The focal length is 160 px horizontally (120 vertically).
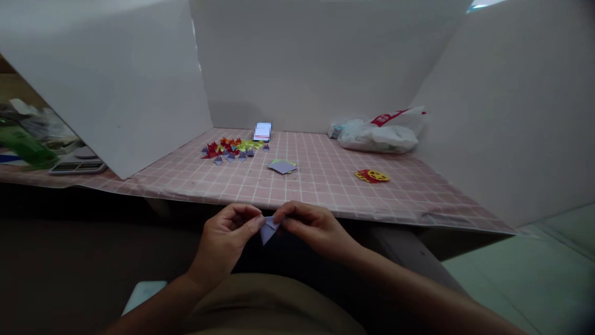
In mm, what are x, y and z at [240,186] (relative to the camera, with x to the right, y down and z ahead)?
(-157, 70, 420)

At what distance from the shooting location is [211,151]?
55.4 cm

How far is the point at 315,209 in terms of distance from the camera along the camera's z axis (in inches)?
9.14

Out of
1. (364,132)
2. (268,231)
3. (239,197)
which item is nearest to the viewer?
(268,231)

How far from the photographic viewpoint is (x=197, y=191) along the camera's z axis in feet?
1.224

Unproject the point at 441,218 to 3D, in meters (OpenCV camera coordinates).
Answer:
(0.311, 0.150, 0.446)

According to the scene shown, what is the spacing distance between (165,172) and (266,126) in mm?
526

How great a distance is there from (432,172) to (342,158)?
0.280 metres

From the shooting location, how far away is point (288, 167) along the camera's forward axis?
0.537m

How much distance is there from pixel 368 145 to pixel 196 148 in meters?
0.685

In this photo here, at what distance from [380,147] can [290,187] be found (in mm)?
467

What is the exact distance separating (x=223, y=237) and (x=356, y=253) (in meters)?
0.167

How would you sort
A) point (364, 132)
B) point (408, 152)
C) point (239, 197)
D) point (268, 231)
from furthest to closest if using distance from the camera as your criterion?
point (408, 152)
point (364, 132)
point (239, 197)
point (268, 231)

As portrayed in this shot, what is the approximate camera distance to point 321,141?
2.662 ft

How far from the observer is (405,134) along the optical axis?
67.5 cm

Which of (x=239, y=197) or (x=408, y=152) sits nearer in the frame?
(x=239, y=197)

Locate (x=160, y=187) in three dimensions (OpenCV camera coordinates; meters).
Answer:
(-0.364, 0.072, 0.361)

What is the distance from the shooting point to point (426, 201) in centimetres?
49.8

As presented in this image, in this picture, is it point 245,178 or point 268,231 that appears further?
point 245,178

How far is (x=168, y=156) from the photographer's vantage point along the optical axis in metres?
0.505

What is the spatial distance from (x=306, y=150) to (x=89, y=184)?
713 mm

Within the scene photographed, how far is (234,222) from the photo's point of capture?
0.229 metres

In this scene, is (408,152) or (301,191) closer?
(301,191)
